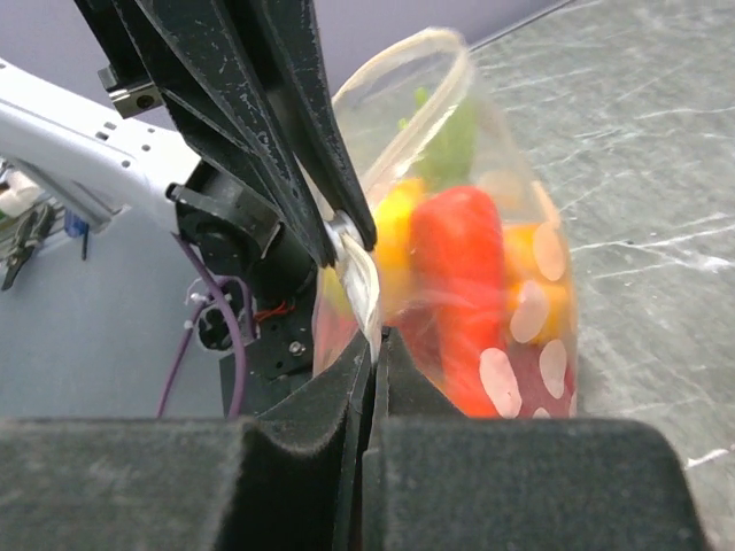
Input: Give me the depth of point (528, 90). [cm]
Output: around 52.1 centimetres
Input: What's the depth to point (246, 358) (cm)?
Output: around 44.5 centimetres
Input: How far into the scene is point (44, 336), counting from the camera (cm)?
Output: around 59.9 centimetres
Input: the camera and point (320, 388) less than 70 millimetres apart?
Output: nope
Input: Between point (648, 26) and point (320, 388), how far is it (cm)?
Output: around 58.8 centimetres
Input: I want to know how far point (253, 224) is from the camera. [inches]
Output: around 14.6 inches
